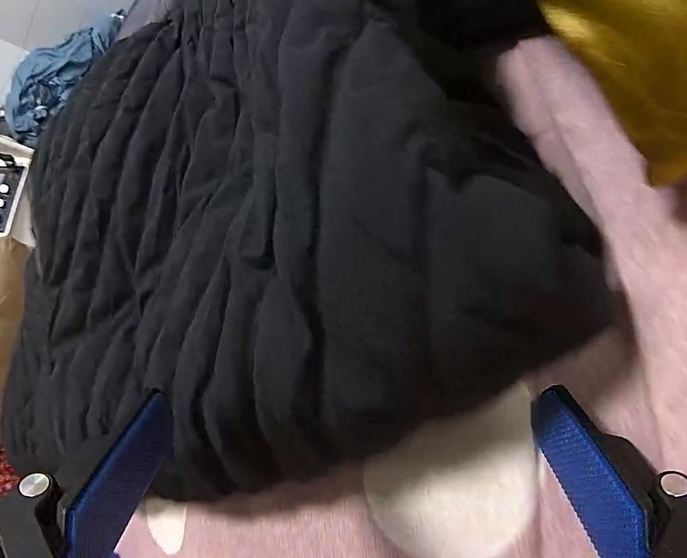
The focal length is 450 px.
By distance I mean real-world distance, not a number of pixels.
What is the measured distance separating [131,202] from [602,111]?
221 millimetres

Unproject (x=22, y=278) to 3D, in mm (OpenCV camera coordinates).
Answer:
(-581, 4, 660)

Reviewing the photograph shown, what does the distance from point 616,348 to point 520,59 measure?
0.384ft

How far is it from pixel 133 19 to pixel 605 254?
1.74 meters

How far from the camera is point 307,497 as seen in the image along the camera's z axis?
6.10 inches

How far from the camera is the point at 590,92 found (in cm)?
12.9

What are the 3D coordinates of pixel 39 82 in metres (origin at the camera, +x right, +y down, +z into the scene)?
(-1.244, -0.787, 1.389)

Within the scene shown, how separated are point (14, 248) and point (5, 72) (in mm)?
2287

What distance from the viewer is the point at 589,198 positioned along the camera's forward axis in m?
0.12

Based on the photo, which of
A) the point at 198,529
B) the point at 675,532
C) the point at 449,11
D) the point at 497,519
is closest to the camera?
the point at 675,532

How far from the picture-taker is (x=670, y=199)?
10.3 centimetres

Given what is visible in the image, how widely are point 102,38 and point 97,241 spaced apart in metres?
1.90

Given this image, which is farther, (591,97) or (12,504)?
(591,97)

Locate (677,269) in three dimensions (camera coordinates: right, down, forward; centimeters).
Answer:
(9.1, -0.2, 9.7)

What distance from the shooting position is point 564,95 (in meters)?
0.14

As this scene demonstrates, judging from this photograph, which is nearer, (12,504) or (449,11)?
(12,504)

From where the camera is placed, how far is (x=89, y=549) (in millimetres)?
62

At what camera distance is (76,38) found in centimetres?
148.7

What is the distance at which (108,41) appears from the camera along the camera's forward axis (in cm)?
156.4

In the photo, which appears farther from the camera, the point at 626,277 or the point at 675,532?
the point at 626,277

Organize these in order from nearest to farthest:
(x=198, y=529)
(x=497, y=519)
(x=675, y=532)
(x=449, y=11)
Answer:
(x=675, y=532), (x=497, y=519), (x=449, y=11), (x=198, y=529)

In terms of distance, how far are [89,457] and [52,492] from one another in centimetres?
1.5

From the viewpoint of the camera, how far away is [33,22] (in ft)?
5.71
